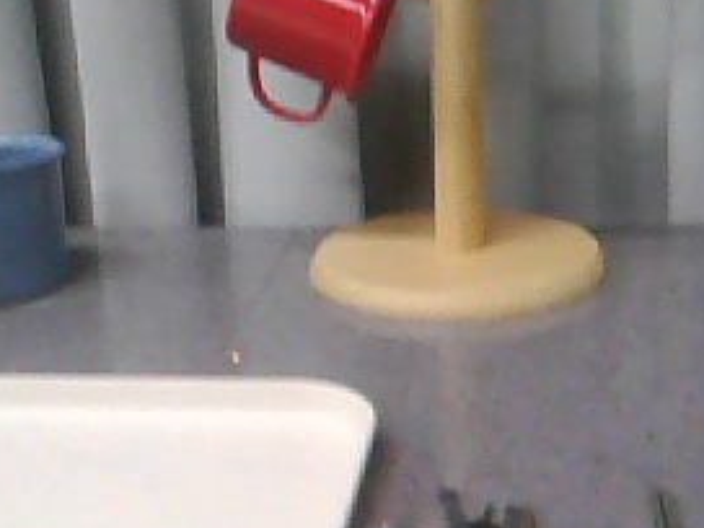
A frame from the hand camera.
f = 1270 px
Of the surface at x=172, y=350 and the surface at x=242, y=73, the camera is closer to the surface at x=172, y=350.
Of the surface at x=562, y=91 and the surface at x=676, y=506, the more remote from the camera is the surface at x=562, y=91.
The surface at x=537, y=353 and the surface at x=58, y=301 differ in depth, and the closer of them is the surface at x=537, y=353.
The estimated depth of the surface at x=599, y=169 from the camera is 0.73 meters.
